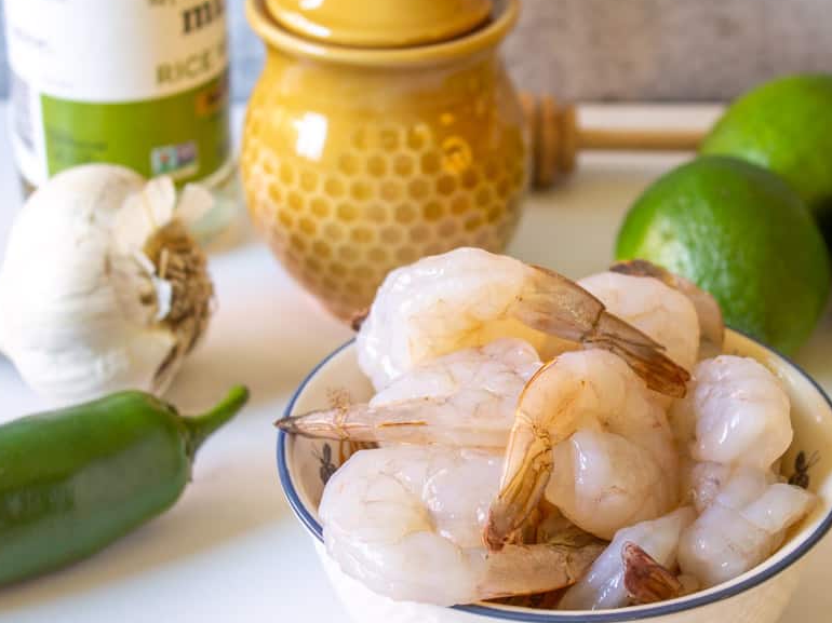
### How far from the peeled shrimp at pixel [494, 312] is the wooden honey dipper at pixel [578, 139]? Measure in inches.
About 9.5 in apart.

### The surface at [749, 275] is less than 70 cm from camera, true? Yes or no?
yes

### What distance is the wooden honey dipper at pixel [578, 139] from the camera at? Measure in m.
0.695 m or so.

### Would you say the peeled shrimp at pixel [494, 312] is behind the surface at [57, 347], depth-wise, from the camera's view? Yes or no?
no

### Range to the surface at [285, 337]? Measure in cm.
The surface at [285, 337] sits about 61.2 cm away.

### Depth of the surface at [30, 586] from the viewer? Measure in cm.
Close to 50.2 cm.

